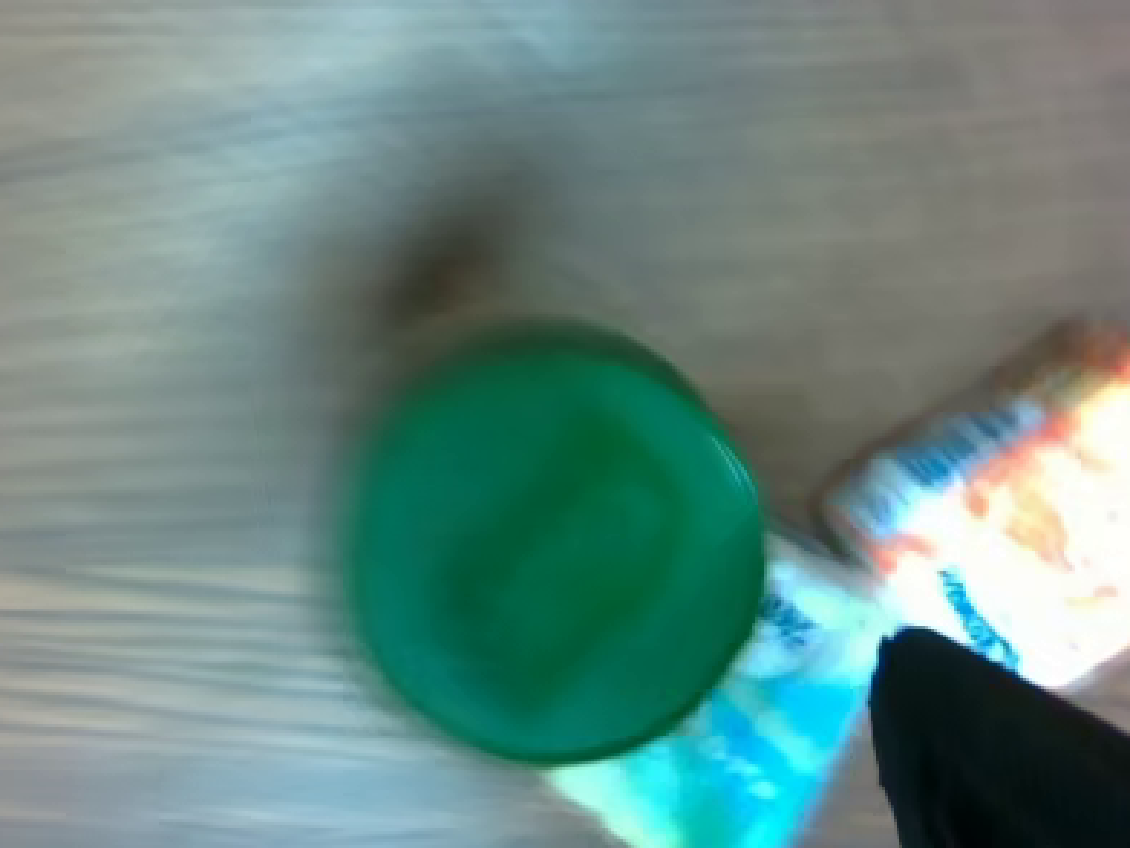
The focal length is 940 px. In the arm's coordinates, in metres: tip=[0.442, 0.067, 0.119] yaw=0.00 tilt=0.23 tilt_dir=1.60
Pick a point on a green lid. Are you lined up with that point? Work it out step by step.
Green lid: pixel (557, 543)
Where the gripper would land: (429, 519)
Offset right in the image: about 0.018 m
Offset up in the image: about -0.003 m
Image right, in the arm's axes = (cos(yaw), sin(yaw)) = (cos(0.00), sin(0.00)) = (1.000, 0.000)
Image up, in the arm's axes = (-sin(yaw), cos(yaw)) = (0.000, 1.000)
Move = offset right * image right + offset up * image up = 0.018 * (1.000, 0.000) + (-0.003) * (0.000, 1.000) = (0.018, -0.003) m
New position = tip + move = (0.442, 0.067) + (0.018, -0.003) = (0.460, 0.064) m
Distance to move = sqrt(0.018^2 + (-0.003)^2) = 0.018 m
Lined up (within 0.02 m)? 0.018 < 0.02, so yes
